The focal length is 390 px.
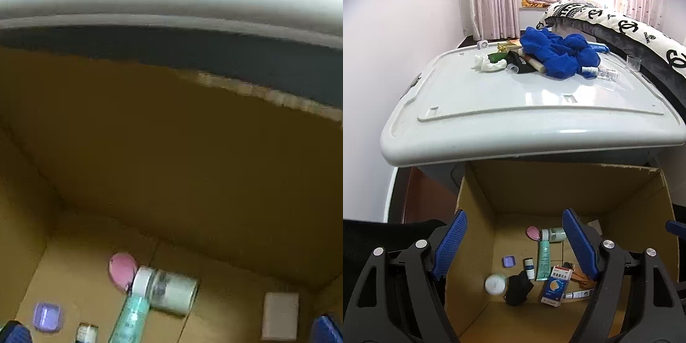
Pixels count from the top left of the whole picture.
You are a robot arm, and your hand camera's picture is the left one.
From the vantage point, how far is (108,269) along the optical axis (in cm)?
44.4

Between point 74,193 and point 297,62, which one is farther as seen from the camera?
point 74,193

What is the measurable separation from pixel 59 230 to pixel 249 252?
0.806 feet

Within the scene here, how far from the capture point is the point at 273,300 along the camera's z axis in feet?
1.299

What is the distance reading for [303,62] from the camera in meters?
0.197

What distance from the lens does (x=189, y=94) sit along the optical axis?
0.210 metres

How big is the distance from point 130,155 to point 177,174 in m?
0.040

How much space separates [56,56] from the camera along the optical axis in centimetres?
22.3

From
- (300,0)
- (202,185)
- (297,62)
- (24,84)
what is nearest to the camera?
(300,0)

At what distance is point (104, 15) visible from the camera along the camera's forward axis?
182mm

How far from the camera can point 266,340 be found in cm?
38.6

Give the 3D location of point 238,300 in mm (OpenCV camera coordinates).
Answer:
(76, 145, 413)

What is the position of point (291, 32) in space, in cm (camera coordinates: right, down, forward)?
(5.5, -6.6, 16.6)

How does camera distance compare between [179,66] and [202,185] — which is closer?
[179,66]

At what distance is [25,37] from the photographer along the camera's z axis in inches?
8.67

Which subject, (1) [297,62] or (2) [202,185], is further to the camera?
(2) [202,185]

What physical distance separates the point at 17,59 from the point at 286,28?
173 mm

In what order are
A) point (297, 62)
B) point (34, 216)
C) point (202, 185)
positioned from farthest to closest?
point (34, 216), point (202, 185), point (297, 62)

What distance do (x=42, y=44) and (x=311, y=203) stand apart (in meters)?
0.207

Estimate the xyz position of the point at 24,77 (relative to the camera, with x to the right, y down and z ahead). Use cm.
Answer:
(-10.4, -6.9, 25.6)

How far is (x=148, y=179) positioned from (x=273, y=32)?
191 mm

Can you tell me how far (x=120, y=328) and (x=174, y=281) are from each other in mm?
80

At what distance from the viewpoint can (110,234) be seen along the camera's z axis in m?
0.470
